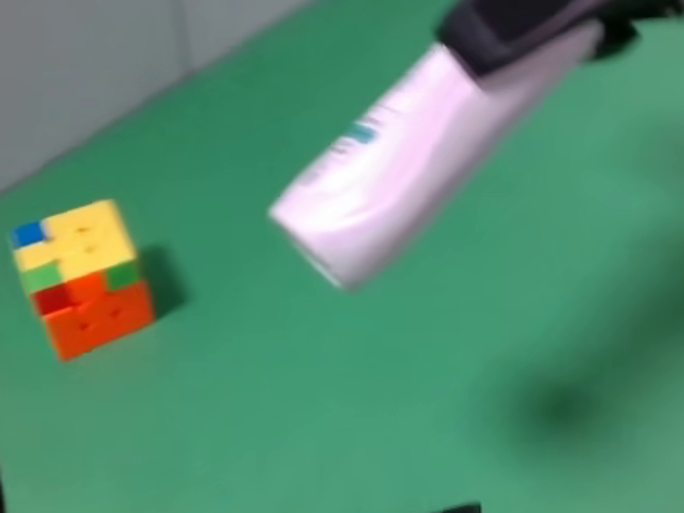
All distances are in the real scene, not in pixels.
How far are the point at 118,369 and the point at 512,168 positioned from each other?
265 mm

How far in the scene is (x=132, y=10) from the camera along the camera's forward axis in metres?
0.608

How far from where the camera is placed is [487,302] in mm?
505

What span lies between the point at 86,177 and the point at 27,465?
0.209 m

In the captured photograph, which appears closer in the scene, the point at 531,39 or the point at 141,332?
the point at 531,39

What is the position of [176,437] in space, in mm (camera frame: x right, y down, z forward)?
(-77, 84, 448)

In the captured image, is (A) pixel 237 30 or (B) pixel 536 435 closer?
(B) pixel 536 435

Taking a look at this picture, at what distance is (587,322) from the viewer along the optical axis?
0.493 metres

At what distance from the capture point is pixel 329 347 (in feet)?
1.589

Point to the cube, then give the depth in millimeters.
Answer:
[82,279], 453 millimeters

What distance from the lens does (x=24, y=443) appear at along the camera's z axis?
1.467 feet

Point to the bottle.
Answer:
[390, 168]

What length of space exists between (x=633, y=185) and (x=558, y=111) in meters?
0.082

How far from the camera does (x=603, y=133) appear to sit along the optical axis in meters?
0.606

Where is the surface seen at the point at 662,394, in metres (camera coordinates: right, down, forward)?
(0.153, 0.066, 0.460)

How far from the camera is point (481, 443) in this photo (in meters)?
0.443

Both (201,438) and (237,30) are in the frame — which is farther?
(237,30)

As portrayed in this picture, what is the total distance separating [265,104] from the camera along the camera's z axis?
64.4cm

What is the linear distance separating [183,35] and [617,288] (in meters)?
0.338
